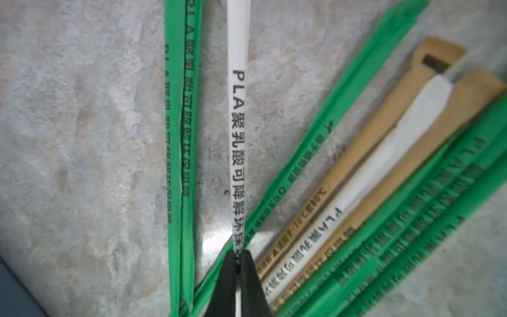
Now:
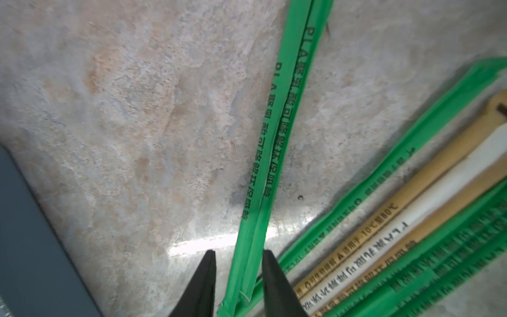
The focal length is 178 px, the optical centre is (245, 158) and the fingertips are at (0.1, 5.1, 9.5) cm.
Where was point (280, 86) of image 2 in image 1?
[172, 71]
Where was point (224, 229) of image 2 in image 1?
[157, 236]
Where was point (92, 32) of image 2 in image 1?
out of view
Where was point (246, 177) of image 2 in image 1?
[167, 177]
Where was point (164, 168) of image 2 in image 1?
[84, 178]
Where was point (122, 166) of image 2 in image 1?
[44, 181]
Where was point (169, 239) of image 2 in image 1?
[106, 251]
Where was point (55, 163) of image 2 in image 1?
out of view
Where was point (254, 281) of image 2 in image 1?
[192, 287]
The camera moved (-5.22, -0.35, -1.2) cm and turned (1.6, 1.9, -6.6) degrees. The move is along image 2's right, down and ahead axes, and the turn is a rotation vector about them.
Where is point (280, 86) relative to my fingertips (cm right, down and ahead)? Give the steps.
In image 1: (172, 71)
Lens distortion: small
With the camera's turn undone = (172, 71) rotated by (-1.6, -1.9, 6.6) degrees = (176, 68)
Disparity in x = 176 − 280 = -104 px
Pixels from centre = 176 − 245 = -69 px
Depth = (focal length × move right − pixels from centre × move ahead) / disparity = (178 × (-5.22) − (-69) × (-1.2)) / (-104) = (-929.16 − 82.8) / (-104) = -1011.96 / (-104) = 9.7 cm
Right of the camera ≈ 1.9 cm
Down from the camera ≈ -3.7 cm
From the fingertips = (right, down, depth) − fingertips = (1.9, -3.7, 9.7) − (0.1, 5.1, 9.5) = (1.8, -8.8, 0.2) cm
Between the fingers? no
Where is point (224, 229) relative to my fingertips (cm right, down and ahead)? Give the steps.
In image 1: (157, 236)
Lens distortion: small
With the camera's turn undone = (157, 236) rotated by (-1.6, -1.9, 6.6) degrees = (139, 232)
Disparity in x = 139 − 224 = -85 px
Pixels from centre = 139 − 245 = -106 px
Depth = (focal length × move right − pixels from centre × move ahead) / disparity = (178 × (-5.22) − (-106) × (-1.2)) / (-85) = (-929.16 − 127.2) / (-85) = -1056.36 / (-85) = 12.4 cm
Right of the camera ≈ -1.5 cm
Down from the camera ≈ 4.7 cm
From the fingertips = (right, down, depth) − fingertips = (-1.5, 4.7, 12.4) − (0.1, 5.1, 9.5) = (-1.6, -0.4, 2.9) cm
Between the fingers? no
